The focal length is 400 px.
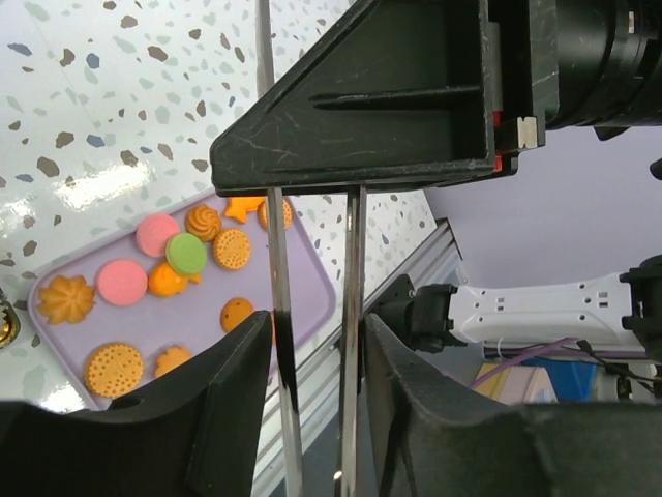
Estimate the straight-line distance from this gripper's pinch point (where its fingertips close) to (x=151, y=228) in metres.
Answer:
0.303

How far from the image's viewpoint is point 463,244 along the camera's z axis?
83.8 centimetres

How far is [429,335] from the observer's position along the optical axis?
52.2 centimetres

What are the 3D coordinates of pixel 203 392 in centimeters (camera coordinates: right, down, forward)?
(-2.5, 2.7, 7.6)

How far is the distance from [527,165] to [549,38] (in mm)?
640

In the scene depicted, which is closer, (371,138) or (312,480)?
(371,138)

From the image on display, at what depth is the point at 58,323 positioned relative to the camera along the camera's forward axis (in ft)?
1.111

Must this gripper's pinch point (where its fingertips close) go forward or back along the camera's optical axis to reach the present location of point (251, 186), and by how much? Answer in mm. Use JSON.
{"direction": "back", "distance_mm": 34}

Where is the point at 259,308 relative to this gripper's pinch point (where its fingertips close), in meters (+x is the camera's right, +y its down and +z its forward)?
(-0.086, 0.043, 0.337)

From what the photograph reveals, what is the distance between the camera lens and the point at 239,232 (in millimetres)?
461

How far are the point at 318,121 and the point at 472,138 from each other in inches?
1.76

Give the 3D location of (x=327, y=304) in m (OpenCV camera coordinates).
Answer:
(-0.014, 0.074, 0.565)

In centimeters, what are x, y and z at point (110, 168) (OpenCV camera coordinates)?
(-22.2, -8.1, 38.9)

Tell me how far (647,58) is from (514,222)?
0.650 m

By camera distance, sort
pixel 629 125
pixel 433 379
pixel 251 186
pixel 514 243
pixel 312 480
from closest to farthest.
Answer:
pixel 433 379 < pixel 251 186 < pixel 629 125 < pixel 312 480 < pixel 514 243

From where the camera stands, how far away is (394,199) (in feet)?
2.356

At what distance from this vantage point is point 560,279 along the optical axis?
74.9 cm

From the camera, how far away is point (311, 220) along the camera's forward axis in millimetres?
570

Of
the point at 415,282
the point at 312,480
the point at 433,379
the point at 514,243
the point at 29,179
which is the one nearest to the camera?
the point at 433,379

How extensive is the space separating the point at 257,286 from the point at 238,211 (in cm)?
9.2

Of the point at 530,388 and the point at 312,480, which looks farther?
the point at 530,388

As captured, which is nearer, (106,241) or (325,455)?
(106,241)

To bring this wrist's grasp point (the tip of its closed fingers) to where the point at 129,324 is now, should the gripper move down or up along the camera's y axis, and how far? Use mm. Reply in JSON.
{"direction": "down", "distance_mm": 45}

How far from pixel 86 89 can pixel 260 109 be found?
0.368 meters

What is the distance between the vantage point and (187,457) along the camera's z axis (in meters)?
0.061

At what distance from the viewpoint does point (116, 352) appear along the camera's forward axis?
0.360 metres

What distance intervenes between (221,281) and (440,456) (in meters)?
0.429
